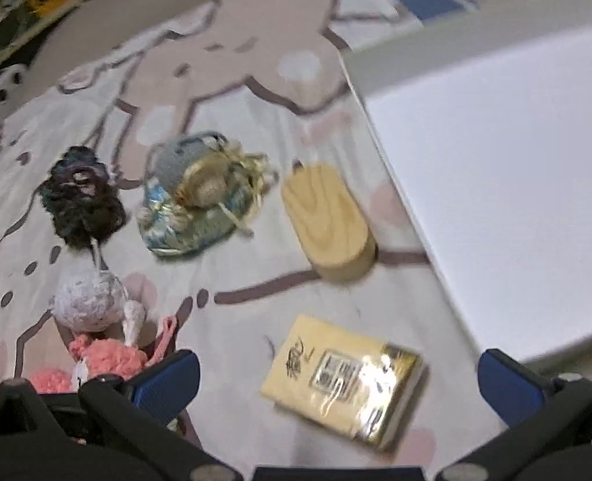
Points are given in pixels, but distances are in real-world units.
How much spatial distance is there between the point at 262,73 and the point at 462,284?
1.019ft

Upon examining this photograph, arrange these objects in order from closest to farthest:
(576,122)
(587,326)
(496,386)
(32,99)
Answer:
(496,386)
(587,326)
(576,122)
(32,99)

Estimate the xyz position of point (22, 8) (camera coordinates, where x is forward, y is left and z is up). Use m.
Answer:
(0.954, 0.843, 0.683)

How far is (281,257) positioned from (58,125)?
0.460 metres

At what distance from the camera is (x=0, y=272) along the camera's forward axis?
1.339 feet

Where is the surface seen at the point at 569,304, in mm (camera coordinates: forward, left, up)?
(204, -153, -36)

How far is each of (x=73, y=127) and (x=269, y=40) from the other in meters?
0.295

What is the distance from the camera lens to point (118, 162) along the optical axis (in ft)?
1.417

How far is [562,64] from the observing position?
11.68 inches

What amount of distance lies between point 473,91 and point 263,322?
0.244m

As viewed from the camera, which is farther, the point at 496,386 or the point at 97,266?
the point at 97,266

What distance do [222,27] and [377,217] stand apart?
0.393 m

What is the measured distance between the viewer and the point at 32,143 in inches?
21.66

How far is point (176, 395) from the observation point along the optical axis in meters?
0.111

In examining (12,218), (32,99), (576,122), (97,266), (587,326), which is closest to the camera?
(587,326)

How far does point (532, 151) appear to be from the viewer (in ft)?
0.868

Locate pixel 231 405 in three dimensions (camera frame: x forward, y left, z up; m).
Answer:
(0.247, 0.041, -0.100)

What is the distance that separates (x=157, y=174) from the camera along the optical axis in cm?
31.0

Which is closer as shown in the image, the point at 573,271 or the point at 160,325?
the point at 573,271

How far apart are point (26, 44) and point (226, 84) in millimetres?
1020

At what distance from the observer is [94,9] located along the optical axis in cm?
85.8

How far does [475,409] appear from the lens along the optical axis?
0.198 m

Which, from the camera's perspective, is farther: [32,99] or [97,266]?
[32,99]
